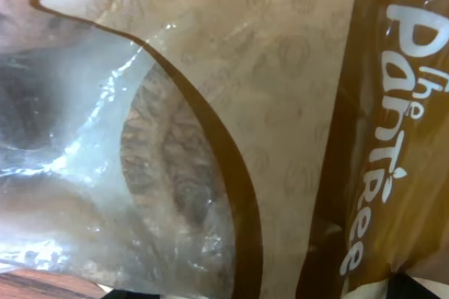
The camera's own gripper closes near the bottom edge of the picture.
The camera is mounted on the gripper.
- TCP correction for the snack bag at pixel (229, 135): Left 1.0 cm, up 4.5 cm
